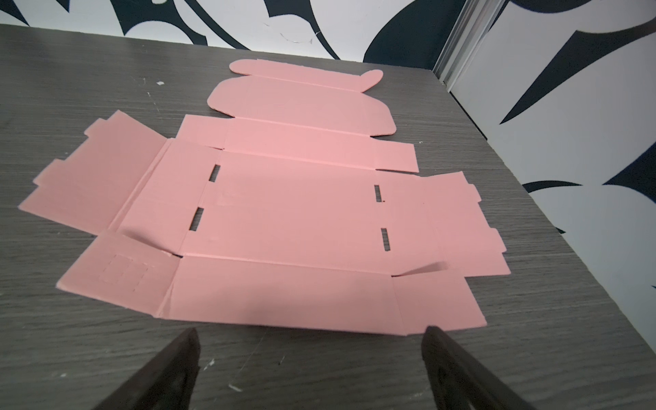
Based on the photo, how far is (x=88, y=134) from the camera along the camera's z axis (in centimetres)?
16.2

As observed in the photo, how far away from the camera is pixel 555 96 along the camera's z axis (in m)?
0.271

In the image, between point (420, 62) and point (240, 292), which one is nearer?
point (240, 292)

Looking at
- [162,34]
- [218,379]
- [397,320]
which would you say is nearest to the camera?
[218,379]

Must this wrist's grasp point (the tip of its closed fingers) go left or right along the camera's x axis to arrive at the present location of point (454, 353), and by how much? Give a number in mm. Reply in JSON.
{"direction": "right", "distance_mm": 47}

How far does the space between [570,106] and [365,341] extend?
0.337m

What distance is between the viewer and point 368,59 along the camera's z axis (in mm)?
410

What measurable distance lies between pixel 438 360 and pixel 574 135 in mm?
324

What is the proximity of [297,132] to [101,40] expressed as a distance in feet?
1.013

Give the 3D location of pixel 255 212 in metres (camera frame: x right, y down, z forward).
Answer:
(-0.045, 0.004, 0.177)

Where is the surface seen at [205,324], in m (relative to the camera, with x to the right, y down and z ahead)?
(-0.062, 0.063, 0.133)

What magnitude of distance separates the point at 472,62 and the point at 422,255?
1.275ft

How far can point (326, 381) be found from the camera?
0.407 ft

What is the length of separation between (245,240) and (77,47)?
0.350m

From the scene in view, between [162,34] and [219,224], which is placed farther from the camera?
[162,34]

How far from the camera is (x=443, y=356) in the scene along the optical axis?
8.0 cm

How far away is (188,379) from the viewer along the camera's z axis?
8.4 centimetres

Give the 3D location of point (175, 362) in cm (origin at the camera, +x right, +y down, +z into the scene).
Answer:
(-4.6, 4.8, 7.6)

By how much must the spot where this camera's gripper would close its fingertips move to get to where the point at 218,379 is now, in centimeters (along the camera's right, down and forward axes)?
(-4.8, 3.3, 2.5)

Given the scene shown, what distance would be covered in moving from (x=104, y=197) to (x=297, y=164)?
5.50 inches

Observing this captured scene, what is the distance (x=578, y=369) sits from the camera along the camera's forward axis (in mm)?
144

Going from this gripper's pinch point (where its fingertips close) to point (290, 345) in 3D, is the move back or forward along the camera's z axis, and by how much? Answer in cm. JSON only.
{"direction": "forward", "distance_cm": 3.8}

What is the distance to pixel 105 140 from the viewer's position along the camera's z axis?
16.8 centimetres

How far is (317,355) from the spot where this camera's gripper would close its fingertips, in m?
0.046

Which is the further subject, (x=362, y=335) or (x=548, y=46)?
(x=548, y=46)

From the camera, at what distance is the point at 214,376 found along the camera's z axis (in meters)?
0.120

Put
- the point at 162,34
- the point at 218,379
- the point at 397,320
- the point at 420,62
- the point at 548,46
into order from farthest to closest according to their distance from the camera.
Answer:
the point at 420,62, the point at 162,34, the point at 548,46, the point at 397,320, the point at 218,379
